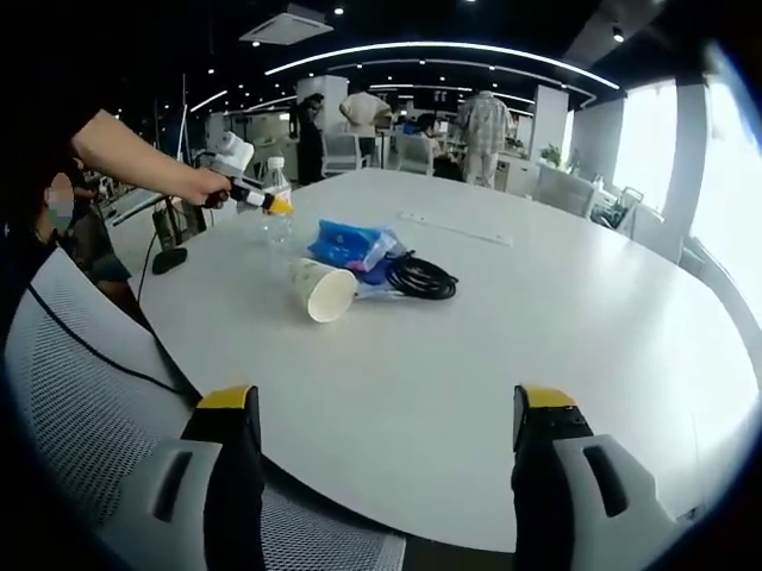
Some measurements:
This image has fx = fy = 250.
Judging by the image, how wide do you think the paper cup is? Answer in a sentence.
It measures about 84 mm.
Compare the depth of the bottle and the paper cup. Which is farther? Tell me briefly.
The bottle, I'd say.
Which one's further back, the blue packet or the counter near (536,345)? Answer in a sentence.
The blue packet sits farther back.
